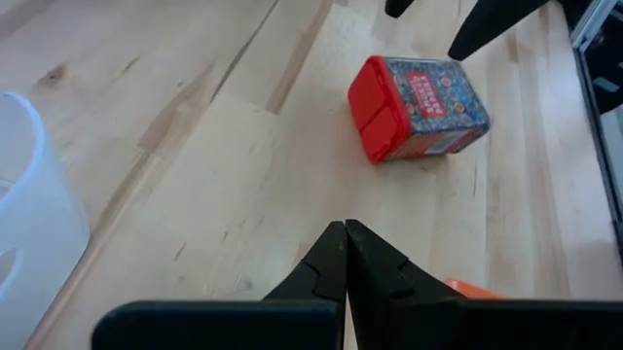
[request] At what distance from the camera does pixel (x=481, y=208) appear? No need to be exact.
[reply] 25 centimeters
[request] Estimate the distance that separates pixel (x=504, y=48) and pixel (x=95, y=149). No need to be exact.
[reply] 43 centimeters
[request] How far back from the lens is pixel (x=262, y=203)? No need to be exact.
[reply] 19 centimeters
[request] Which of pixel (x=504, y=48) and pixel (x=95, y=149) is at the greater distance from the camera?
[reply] pixel (x=504, y=48)
